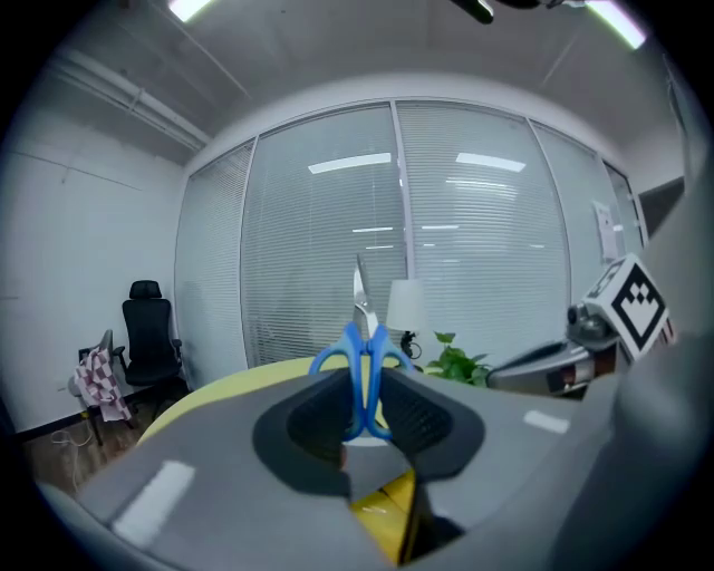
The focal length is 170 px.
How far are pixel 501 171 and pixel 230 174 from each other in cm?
197.5

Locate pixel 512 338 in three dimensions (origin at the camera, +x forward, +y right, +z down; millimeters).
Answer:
(719, 843, 296)

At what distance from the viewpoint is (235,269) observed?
3.294 feet

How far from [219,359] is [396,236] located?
1.56 metres

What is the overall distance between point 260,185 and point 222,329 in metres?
1.08

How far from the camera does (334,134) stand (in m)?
0.90

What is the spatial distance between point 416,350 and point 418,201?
78.2 centimetres

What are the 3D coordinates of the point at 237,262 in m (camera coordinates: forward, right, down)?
(0.998, -0.838, -0.154)

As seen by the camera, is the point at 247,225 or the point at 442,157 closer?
the point at 442,157

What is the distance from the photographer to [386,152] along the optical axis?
0.84m

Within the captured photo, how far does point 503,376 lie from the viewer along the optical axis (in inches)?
4.67

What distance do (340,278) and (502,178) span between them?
1130 millimetres

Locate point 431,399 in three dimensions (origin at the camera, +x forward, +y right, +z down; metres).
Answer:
(0.062, 0.031, 0.050)

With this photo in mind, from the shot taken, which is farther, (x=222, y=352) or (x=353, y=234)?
(x=222, y=352)

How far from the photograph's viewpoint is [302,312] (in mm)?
922

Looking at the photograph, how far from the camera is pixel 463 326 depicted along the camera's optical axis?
2.537 ft

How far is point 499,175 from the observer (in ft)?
2.37

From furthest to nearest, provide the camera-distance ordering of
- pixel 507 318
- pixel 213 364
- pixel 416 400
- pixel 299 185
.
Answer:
pixel 213 364
pixel 299 185
pixel 507 318
pixel 416 400

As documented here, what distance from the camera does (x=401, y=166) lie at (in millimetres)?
820

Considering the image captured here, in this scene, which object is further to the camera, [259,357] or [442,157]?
[259,357]

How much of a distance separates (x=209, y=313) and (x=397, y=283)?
142.0 centimetres

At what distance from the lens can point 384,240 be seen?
847 mm

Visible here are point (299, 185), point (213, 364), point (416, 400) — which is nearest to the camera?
point (416, 400)
